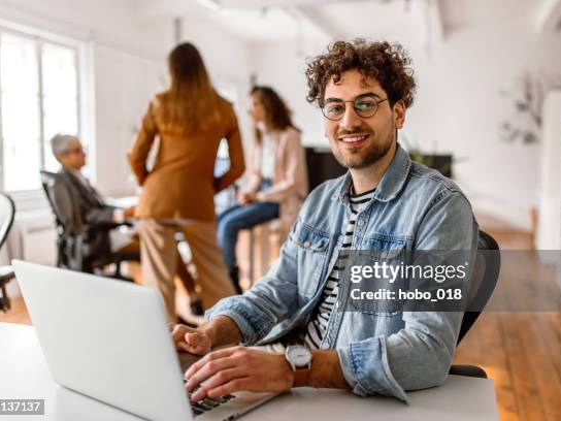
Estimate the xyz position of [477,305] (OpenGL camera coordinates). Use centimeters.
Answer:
(40, -19, -119)

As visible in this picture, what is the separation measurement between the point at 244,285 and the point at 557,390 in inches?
101

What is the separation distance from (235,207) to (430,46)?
576 centimetres

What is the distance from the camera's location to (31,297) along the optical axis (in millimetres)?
950

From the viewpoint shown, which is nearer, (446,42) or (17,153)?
(17,153)

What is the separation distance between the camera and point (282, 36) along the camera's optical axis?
30.6 feet

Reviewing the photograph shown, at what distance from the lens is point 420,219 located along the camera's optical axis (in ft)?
3.88

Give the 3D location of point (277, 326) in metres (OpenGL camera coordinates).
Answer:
(-0.01, -0.28, -1.43)

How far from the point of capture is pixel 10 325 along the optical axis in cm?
132

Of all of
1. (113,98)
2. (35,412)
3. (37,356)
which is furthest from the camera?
(113,98)

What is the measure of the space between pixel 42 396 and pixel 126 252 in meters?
2.68

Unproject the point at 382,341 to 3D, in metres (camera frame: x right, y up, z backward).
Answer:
(0.18, -0.23, -1.01)

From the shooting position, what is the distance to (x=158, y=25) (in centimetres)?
667

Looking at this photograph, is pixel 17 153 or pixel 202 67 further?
pixel 17 153

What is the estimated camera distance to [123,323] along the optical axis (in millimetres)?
805

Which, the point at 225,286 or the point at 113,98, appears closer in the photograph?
the point at 225,286

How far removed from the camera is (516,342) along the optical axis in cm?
361

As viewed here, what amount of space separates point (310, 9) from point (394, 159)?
636cm

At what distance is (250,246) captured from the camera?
4.53 meters

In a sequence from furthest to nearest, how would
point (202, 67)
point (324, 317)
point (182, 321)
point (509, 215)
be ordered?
point (509, 215) → point (182, 321) → point (202, 67) → point (324, 317)

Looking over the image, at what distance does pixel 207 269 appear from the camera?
10.5 feet

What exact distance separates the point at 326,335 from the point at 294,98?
27.7ft

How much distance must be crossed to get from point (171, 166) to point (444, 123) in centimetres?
657
